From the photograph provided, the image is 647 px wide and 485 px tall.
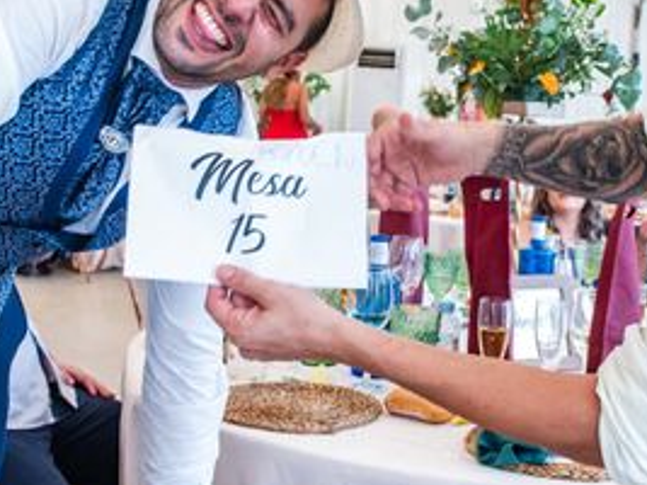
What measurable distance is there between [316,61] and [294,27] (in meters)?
0.17

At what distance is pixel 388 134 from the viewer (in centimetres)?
176

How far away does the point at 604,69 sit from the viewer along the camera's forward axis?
3.08 metres

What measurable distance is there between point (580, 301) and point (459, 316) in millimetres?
302

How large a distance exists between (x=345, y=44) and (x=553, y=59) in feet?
4.80

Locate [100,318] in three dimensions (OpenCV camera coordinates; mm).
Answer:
(-1364, 462, 7037)

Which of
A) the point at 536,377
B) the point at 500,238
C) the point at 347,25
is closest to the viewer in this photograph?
the point at 536,377

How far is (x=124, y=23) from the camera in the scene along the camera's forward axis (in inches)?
59.1

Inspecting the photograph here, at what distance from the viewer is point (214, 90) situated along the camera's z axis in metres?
1.62

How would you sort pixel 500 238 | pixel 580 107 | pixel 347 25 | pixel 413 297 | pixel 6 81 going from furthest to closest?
pixel 580 107 → pixel 413 297 → pixel 500 238 → pixel 347 25 → pixel 6 81

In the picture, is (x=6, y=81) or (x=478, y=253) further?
(x=478, y=253)

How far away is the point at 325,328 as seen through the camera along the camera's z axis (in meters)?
1.19

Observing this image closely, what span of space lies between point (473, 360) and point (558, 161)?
2.04 feet

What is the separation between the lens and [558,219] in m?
4.28

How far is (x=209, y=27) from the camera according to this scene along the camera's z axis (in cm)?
148

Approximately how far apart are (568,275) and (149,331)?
111 centimetres

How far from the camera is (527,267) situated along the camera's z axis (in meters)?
2.46

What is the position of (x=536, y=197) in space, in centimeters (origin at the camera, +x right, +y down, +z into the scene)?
(84, -18, 451)

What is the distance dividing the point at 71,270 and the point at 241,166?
816 cm

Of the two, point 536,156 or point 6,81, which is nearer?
point 6,81

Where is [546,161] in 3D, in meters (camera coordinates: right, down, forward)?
(0.33, -0.12, 1.70)

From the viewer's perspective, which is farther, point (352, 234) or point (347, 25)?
point (347, 25)

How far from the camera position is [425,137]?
1.73 metres
